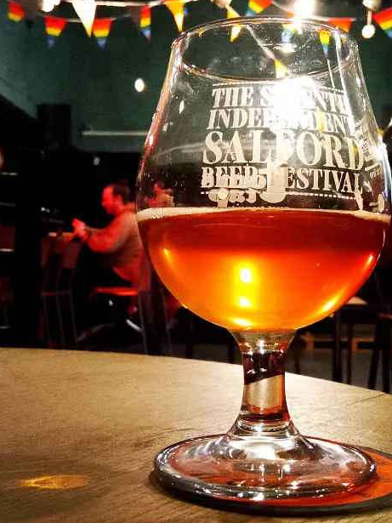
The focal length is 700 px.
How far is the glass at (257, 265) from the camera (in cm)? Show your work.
Endpoints: (260, 16), (260, 502)
Actual span ≈ 17.2 cm
Span in the image = 502 − 16 = 486 px
Depth = focal length × actual span / span in the image = 700 × 17.2 / 486 = 24.8 cm
